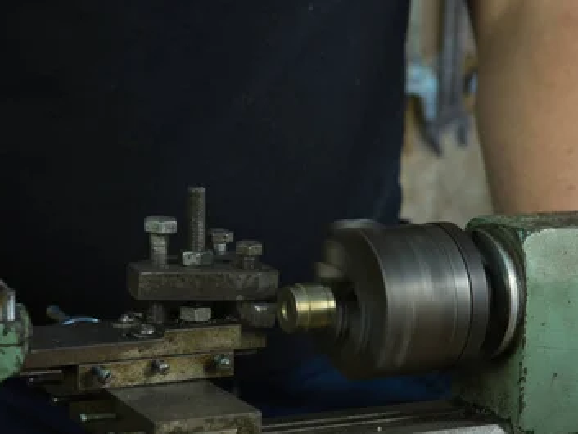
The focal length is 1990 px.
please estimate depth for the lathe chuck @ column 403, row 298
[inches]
about 45.3 in

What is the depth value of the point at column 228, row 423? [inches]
about 44.7 in

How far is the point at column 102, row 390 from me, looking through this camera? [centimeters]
about 118.3 cm

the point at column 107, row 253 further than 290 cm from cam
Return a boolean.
false

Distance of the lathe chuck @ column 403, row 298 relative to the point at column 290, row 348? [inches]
about 17.0 in

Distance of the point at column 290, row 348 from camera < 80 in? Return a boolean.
true

